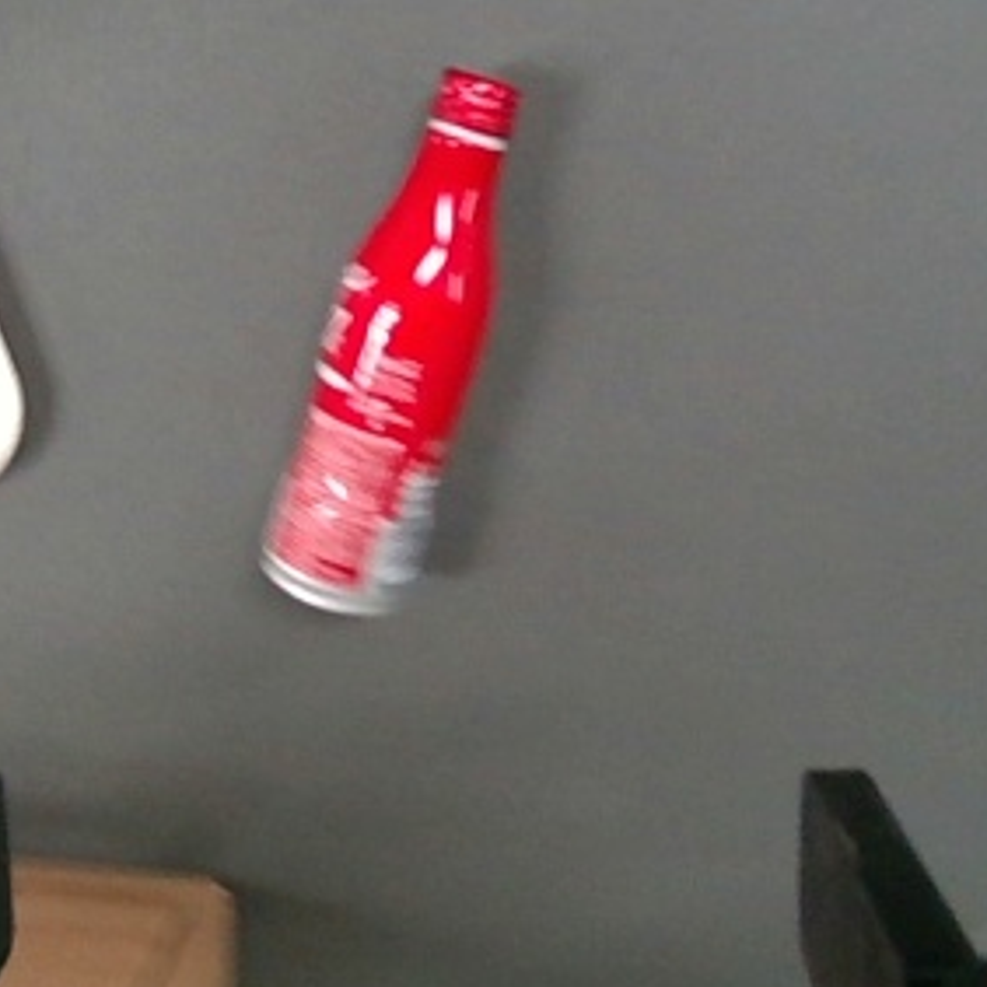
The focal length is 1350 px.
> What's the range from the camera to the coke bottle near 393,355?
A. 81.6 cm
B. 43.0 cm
B
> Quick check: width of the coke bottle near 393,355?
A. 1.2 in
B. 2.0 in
B
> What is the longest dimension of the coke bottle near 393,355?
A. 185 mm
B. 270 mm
A
